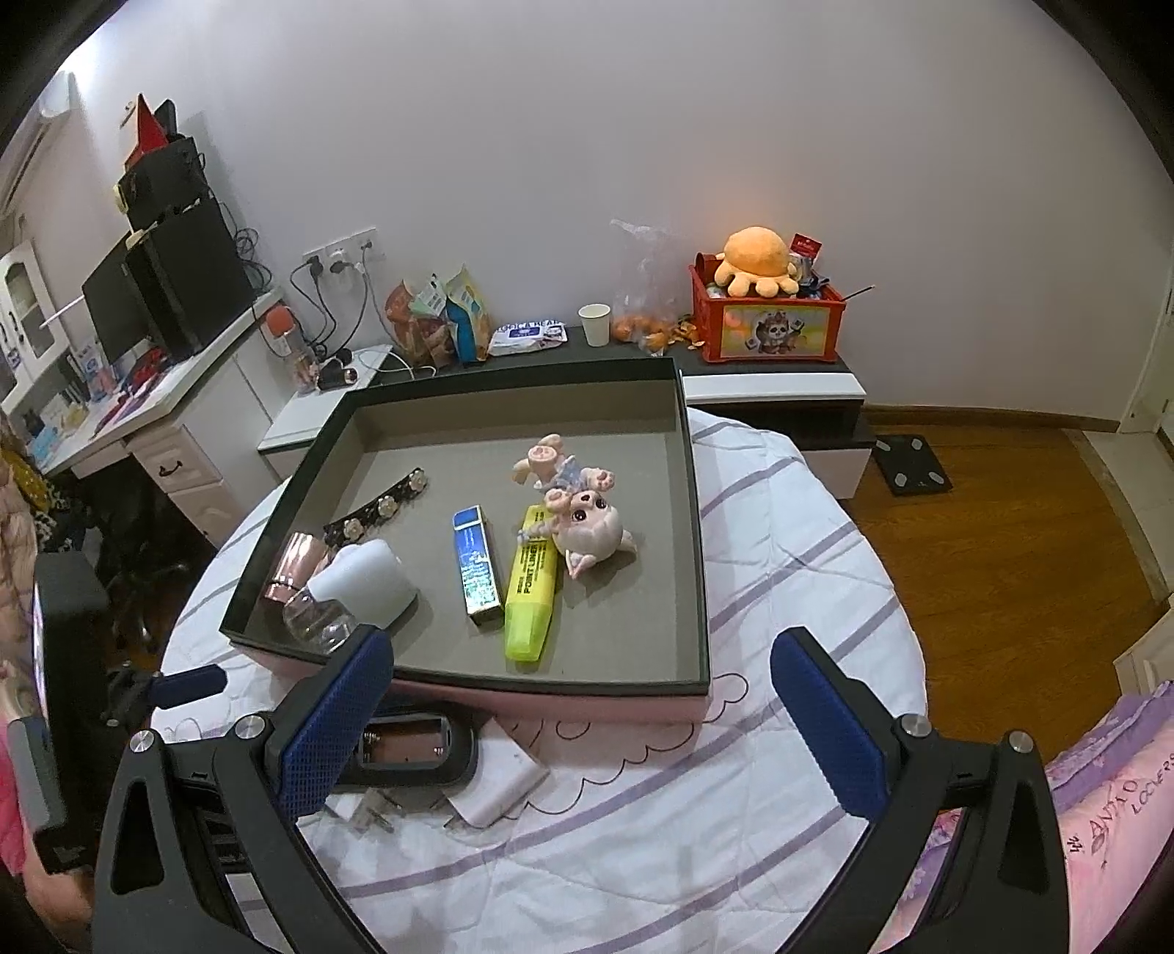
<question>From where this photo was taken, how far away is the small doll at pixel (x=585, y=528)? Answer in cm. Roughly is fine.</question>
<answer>roughly 25 centimeters</answer>
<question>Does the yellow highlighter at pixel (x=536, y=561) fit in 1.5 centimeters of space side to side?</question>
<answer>no</answer>
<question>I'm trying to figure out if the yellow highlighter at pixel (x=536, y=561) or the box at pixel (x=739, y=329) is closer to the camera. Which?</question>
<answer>the yellow highlighter</answer>
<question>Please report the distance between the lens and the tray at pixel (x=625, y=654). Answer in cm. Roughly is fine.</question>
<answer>roughly 23 centimeters</answer>
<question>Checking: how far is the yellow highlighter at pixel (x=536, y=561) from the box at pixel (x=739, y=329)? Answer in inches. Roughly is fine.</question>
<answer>roughly 33 inches</answer>
